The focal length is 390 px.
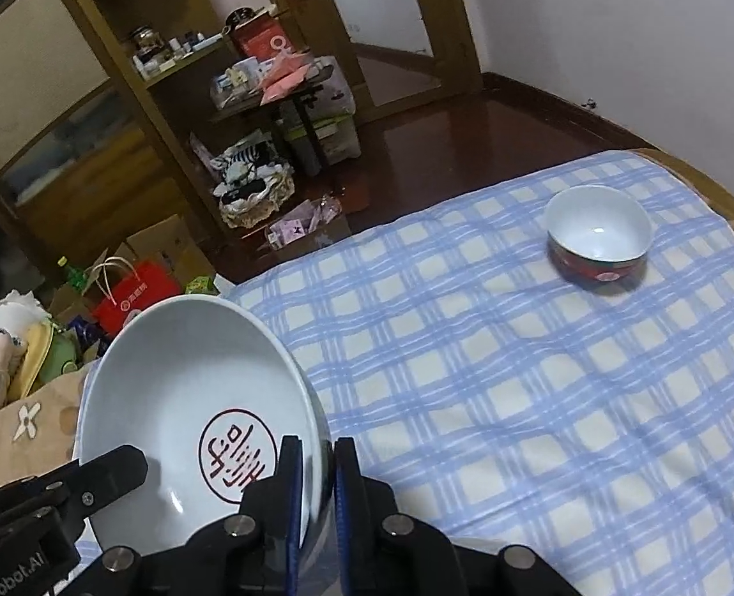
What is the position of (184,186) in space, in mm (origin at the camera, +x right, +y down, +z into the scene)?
(-612, -403, 1221)

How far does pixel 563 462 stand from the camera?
9.38 inches

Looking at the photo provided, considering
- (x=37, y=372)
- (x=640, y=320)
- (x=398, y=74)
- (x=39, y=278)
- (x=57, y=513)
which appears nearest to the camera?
(x=57, y=513)

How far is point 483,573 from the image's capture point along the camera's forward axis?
0.204 ft

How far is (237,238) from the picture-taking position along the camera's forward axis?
1.28 metres

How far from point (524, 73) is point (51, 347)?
2166 millimetres

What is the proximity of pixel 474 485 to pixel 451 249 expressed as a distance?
0.827ft

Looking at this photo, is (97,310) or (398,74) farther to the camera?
(398,74)

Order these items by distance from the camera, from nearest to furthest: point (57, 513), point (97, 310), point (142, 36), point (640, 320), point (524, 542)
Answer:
point (57, 513) → point (524, 542) → point (640, 320) → point (97, 310) → point (142, 36)

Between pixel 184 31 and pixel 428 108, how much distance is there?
1.26 m

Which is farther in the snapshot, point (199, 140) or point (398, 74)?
point (398, 74)

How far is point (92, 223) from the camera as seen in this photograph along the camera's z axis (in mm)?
1200

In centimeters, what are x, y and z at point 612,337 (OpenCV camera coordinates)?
(21.6, 2.6, 29.4)

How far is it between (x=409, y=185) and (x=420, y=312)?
111.0 cm

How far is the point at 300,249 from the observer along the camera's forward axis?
3.830 ft

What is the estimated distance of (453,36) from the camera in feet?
5.56

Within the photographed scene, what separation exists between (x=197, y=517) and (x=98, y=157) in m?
1.41

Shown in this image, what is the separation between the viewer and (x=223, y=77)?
3.621 feet

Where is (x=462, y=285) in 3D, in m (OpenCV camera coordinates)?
(0.097, -0.014, 0.390)

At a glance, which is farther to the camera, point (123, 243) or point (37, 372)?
point (123, 243)

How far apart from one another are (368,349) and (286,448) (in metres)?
0.26

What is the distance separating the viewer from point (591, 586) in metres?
0.18

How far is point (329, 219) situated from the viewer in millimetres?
1154
